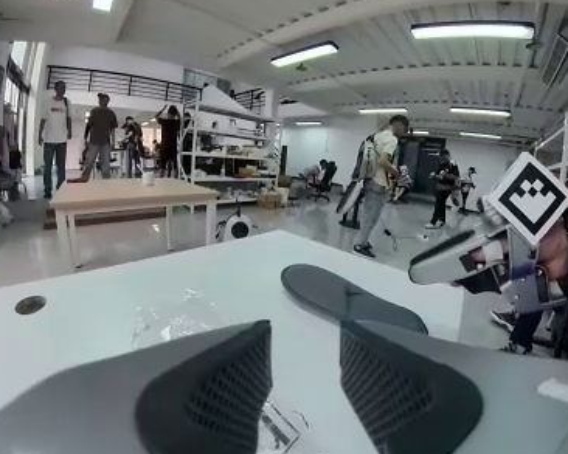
Measured from the camera, the farther of the surface at (x=174, y=138) and the surface at (x=354, y=134) is the surface at (x=354, y=134).
In the real scene, the surface at (x=354, y=134) and the surface at (x=174, y=138) are separated by 3.93 meters, point to point.
Of the pair the surface at (x=148, y=329) and the surface at (x=421, y=45), the one farther out is the surface at (x=421, y=45).
The z-distance from the camera to the surface at (x=320, y=10) is 2.09 meters.
